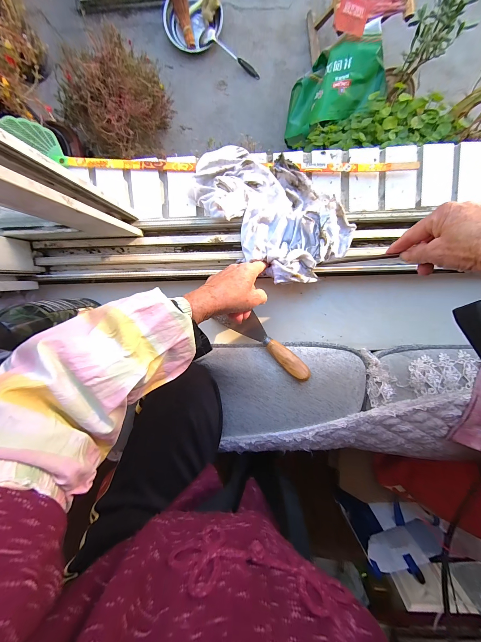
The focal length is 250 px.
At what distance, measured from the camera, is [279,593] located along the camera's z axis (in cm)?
15.1

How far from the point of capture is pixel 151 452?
1.084 feet

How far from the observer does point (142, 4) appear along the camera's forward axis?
1.168 meters

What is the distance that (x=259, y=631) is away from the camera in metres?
0.117

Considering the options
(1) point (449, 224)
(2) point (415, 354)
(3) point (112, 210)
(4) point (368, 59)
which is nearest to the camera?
(1) point (449, 224)

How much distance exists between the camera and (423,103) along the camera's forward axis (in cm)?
85.5

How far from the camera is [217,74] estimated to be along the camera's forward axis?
1200mm

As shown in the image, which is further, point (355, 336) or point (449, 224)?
point (355, 336)

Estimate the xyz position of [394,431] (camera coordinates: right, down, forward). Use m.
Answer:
(0.268, 0.193, 0.428)

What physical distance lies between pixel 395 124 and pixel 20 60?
3.957 ft

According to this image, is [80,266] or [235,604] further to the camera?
[80,266]

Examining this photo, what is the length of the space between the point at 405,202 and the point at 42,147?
0.615m

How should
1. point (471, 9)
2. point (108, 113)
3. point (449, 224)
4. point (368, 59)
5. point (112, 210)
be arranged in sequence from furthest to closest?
point (471, 9), point (108, 113), point (368, 59), point (112, 210), point (449, 224)

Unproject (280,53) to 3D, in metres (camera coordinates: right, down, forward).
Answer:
(0.194, -1.296, 1.193)

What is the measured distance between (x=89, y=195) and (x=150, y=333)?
175 millimetres

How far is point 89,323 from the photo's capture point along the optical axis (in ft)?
0.774

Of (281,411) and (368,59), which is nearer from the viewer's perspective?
(281,411)

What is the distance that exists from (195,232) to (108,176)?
0.611 feet

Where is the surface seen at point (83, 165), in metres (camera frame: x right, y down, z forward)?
(-0.271, -0.266, 0.422)

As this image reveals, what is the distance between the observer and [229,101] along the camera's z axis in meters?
1.222

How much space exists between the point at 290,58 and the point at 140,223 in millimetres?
1440

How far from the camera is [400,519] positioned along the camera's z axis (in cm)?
74.7

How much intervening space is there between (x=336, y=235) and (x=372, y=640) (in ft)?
1.292
